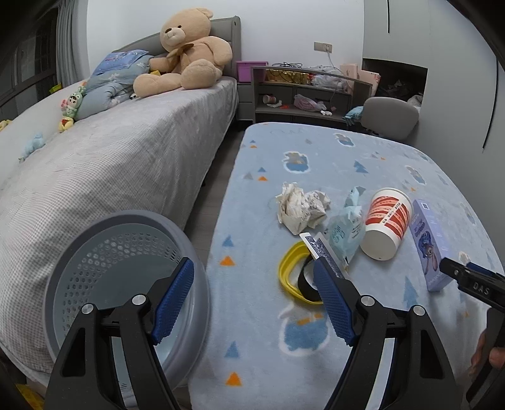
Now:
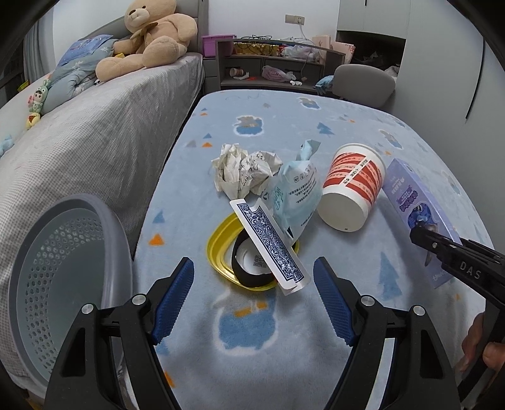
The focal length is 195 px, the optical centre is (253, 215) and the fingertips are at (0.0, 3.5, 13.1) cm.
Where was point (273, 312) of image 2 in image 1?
[326, 321]
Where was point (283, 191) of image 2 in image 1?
[346, 231]
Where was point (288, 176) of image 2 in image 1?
[350, 219]
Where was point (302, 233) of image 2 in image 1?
[350, 261]
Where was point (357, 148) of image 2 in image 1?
[392, 192]
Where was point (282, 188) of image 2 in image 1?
[344, 228]
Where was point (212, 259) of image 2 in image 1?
[281, 279]
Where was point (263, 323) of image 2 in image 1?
[318, 329]
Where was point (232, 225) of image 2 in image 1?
[295, 252]
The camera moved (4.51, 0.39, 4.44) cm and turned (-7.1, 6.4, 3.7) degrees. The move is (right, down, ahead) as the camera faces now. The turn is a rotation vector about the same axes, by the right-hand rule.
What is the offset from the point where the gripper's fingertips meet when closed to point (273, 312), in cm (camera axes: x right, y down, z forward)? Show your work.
In image 1: (326, 321)
Lens distortion: too large to triangulate
Depth by eye ≈ 14.4 cm
Right of the camera ≈ 1.6 cm
Down from the camera ≈ 7.9 cm
Offset = (right, down, depth) − fingertips = (1.6, 7.9, 14.4) − (0.0, 3.5, 13.1) = (1.6, 4.4, 1.3) cm
Between the fingers? no
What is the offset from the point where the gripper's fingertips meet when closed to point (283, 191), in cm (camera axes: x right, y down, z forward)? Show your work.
In image 1: (346, 231)
Lens distortion: too large to triangulate
Depth by eye ≈ 13.3 cm
Right of the camera = (x − centre x) × depth / focal length = (283 − 253) × 13.3 / 195 = 2.0 cm
Down from the camera = (y − centre y) × depth / focal length = (191 − 215) × 13.3 / 195 = -1.6 cm
Offset = (right, down, depth) − fingertips = (2.0, -1.6, 13.3) − (0.0, 3.5, 13.1) = (2.0, -5.1, 0.2) cm
Between the fingers? no
